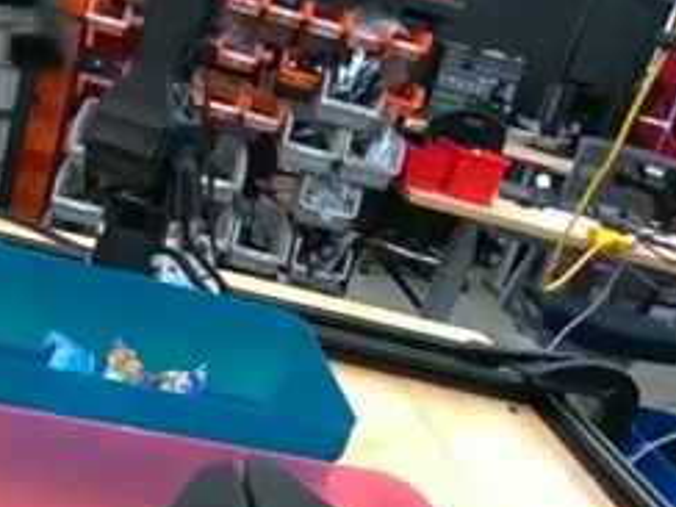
What's the camera depth reading for point column 319, row 62 (meters)?
=> Roughly 2.14 m.
What is the depth value of point column 646, row 159 (meters)?
=> Roughly 2.90 m.
So how far away from us is point column 633, row 264 in this picture (meters)?
=> Roughly 2.37 m.
Measure the straight-line distance from point column 281, row 198 to point column 646, row 159. Report lengths in meters.
=> Roughly 1.25 m.
Looking at this photo, what's the depth of point column 189, row 15 (meters)?
=> Roughly 0.66 m.
Relative to the camera, is point column 112, row 336 nearer than point column 281, row 198?
=> Yes.
From where this photo was taken, how far away is point column 383, row 123 (meters)?
=> Roughly 2.15 m.
